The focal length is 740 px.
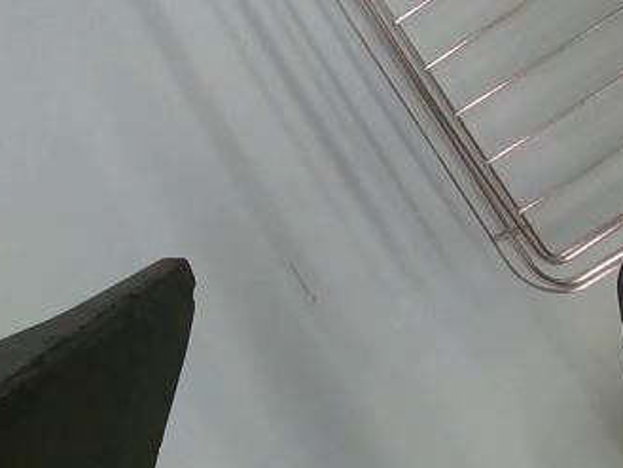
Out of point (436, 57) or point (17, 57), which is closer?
point (436, 57)

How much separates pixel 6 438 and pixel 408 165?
1.015 feet

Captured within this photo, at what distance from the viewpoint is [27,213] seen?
1.448ft

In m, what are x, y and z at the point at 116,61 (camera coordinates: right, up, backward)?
(-0.110, 0.099, -0.433)

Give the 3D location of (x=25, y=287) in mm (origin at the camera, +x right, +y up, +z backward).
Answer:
(-157, -28, -438)

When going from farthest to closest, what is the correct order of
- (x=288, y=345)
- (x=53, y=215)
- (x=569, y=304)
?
1. (x=53, y=215)
2. (x=288, y=345)
3. (x=569, y=304)

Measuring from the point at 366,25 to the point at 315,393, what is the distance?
0.642 feet

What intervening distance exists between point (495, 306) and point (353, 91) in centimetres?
13.4

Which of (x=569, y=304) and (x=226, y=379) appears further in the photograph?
(x=226, y=379)

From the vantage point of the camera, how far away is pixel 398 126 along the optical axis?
15.26 inches

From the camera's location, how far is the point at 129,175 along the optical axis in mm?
426

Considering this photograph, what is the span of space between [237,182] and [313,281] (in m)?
0.068

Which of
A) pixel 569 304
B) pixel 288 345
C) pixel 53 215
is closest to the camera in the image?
pixel 569 304

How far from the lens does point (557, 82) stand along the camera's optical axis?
0.366m

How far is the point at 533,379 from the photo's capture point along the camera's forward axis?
0.364m

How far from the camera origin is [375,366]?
1.263ft

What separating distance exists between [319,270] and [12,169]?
0.618ft

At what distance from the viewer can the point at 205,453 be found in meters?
0.406

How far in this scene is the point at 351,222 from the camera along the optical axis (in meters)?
0.392

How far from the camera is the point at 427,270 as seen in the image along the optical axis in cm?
38.0

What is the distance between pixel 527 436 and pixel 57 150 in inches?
11.74

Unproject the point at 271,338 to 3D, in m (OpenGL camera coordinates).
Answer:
(-0.021, -0.053, -0.401)

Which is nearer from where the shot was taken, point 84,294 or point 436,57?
point 436,57
